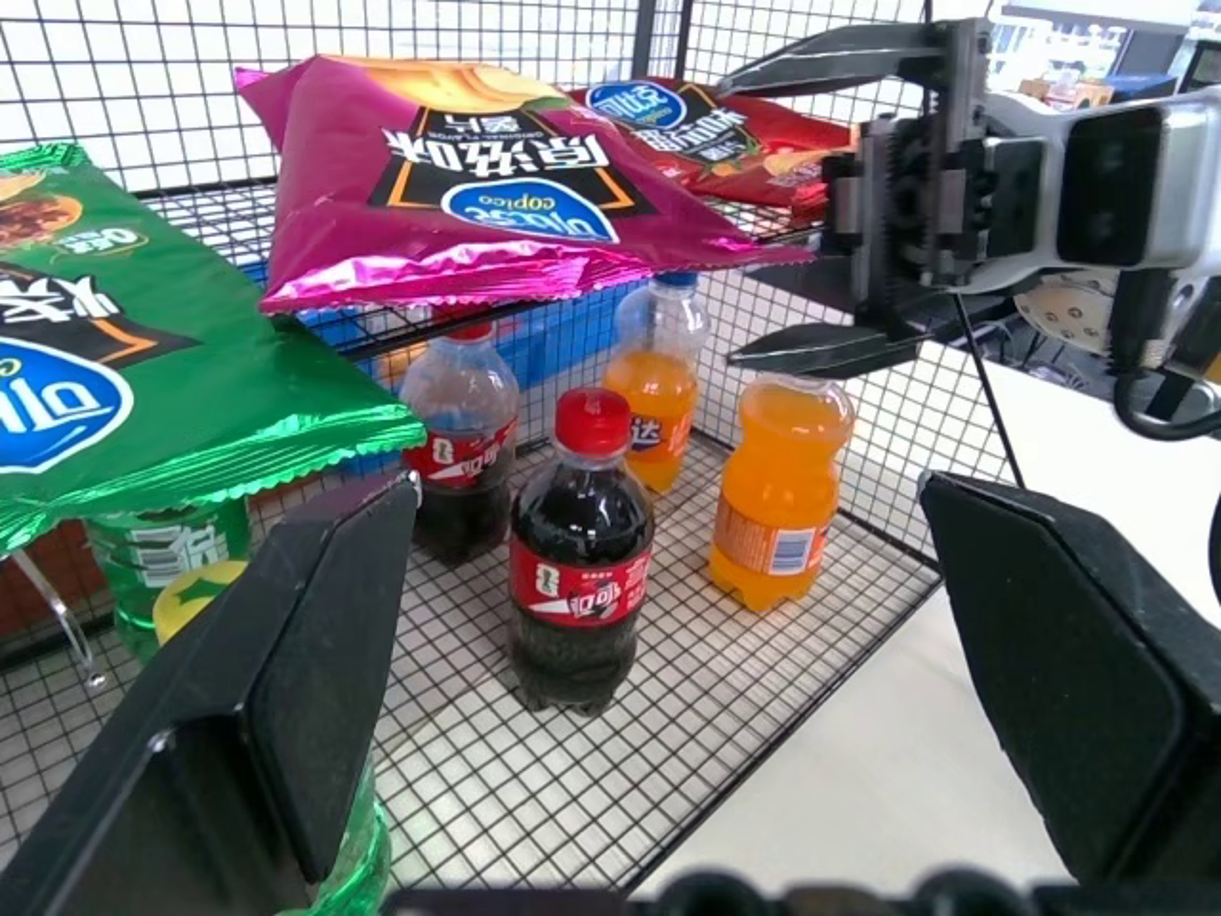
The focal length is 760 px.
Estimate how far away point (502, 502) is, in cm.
41.7
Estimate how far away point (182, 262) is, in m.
0.202
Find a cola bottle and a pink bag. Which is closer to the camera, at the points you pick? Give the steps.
Cola bottle: pixel (582, 514), depth ≈ 29.3 cm
Pink bag: pixel (443, 182), depth ≈ 21.0 cm
Depths: 21.0 < 29.3
Closer: pink bag
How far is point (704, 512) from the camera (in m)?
0.488
